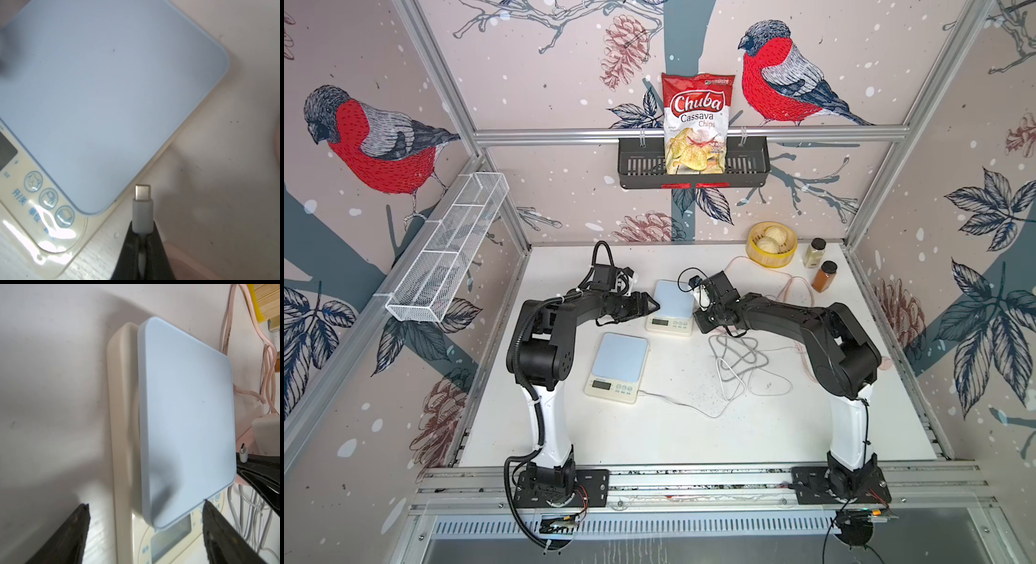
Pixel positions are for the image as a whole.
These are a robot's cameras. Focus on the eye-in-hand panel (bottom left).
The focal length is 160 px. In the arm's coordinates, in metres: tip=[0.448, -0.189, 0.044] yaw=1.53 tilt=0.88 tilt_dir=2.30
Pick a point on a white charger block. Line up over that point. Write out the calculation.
White charger block: at (278, 434)
Going straight down, the gripper lands at: (142, 509)
Gap right in the image: about 0.218 m
Gap up in the image: about 0.044 m
Image right, in the arm's axes = (cos(yaw), sin(yaw)) = (cos(1.53), sin(1.53)) = (0.041, 0.999)
Image up, in the arm's axes = (-sin(yaw), cos(yaw)) = (-0.999, 0.041)
Move = gap right * image right + gap up * image up = 0.218 * (0.041, 0.999) + 0.044 * (-0.999, 0.041) = (-0.035, 0.220) m
Target = tip + move = (0.448, -0.189) + (-0.035, 0.220) = (0.413, 0.031) m
Length of the move = sqrt((-0.035)^2 + 0.220^2) = 0.223 m
Lined up already (within 0.02 m)? 0.223 >= 0.02, so no
